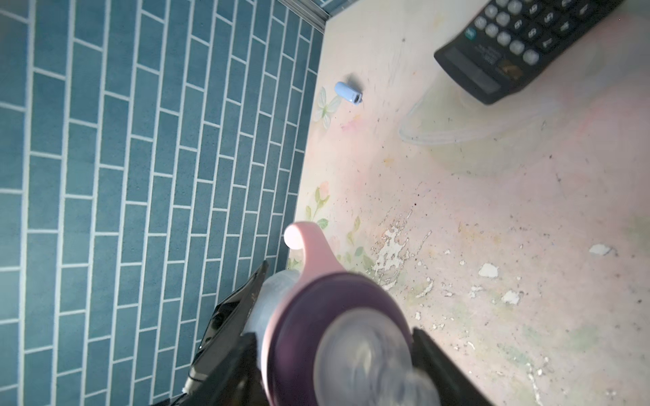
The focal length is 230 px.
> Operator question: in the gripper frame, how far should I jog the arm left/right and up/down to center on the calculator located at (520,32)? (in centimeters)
22.4 to the right / 14.3 up
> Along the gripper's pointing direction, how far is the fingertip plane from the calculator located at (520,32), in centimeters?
26.9
